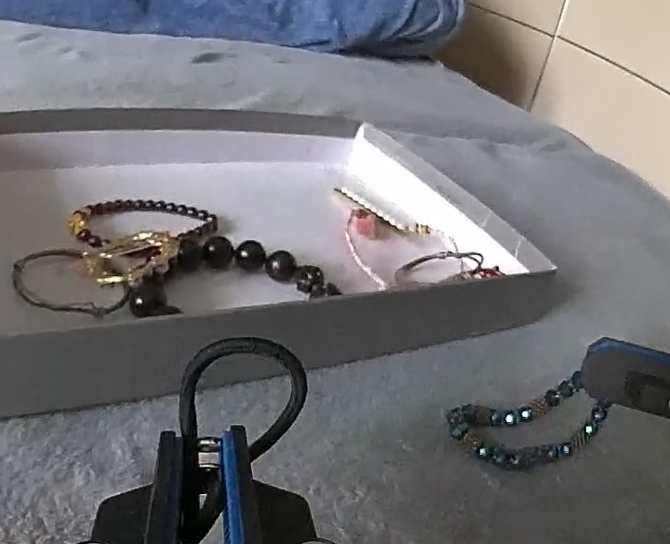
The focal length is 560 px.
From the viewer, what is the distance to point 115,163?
309 millimetres

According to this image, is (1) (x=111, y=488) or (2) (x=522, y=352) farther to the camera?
(2) (x=522, y=352)

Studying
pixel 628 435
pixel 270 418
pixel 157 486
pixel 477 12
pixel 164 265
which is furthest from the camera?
pixel 477 12

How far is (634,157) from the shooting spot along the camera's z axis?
1.333m

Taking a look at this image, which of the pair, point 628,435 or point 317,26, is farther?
point 317,26

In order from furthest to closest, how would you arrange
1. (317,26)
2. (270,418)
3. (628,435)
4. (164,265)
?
(317,26), (628,435), (164,265), (270,418)

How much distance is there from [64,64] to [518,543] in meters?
0.550

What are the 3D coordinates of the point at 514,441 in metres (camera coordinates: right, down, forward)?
(0.075, 0.066, 0.214)

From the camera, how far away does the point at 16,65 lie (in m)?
0.461

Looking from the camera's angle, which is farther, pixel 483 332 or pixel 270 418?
pixel 483 332

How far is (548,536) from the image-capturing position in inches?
6.85

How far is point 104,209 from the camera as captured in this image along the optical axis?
0.262 metres

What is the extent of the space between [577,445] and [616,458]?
2.4cm

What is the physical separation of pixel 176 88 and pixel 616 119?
1294 millimetres

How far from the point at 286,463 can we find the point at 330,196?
0.217m

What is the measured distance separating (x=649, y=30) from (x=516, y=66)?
0.491m

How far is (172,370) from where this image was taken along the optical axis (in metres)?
0.171

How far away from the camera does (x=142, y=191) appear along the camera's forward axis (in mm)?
295

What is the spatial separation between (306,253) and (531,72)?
5.151 ft

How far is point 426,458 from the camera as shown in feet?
0.627

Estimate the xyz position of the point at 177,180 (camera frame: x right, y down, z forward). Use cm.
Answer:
(-9.0, -5.5, 31.6)

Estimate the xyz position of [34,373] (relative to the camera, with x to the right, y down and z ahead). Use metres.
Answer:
(-0.085, 0.029, 0.141)

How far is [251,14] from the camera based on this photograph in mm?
928
